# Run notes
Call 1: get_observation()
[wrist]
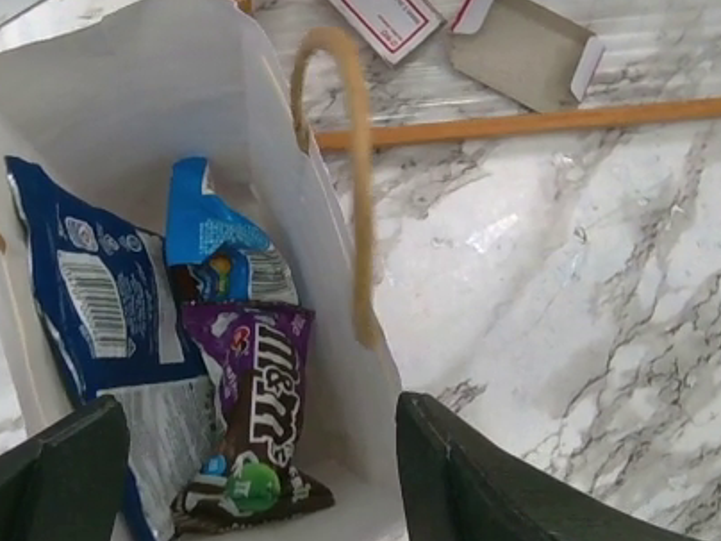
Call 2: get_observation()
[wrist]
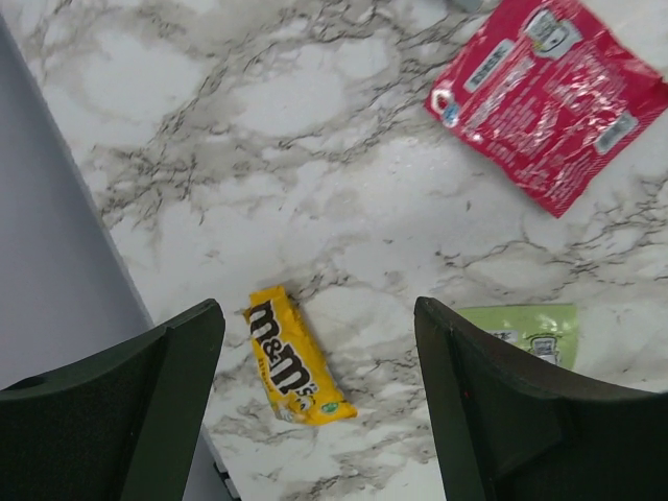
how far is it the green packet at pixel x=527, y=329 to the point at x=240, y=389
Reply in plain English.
Best guess: 9.0 inches.
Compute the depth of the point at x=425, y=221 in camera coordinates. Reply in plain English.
10.4 inches, roughly.
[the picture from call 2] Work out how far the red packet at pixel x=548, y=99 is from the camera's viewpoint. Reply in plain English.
Its depth is about 8.6 inches.
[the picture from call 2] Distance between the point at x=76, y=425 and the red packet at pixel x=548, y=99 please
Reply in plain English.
It comes to 9.6 inches.
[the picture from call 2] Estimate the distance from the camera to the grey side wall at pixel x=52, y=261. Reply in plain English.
It's about 12.7 inches away.
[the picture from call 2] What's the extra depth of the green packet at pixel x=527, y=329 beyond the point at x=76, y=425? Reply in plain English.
7.5 inches behind.
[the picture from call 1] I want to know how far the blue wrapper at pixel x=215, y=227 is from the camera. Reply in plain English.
Maybe 11.3 inches.
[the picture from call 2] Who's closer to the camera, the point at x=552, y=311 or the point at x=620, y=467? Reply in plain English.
The point at x=620, y=467 is closest.
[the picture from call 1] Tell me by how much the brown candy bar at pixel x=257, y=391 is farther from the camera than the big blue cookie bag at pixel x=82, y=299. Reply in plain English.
2.0 inches, approximately.
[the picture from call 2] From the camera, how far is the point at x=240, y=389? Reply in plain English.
About 13.5 inches from the camera.
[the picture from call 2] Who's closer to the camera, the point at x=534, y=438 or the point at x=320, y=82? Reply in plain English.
It looks like the point at x=534, y=438 is nearer.
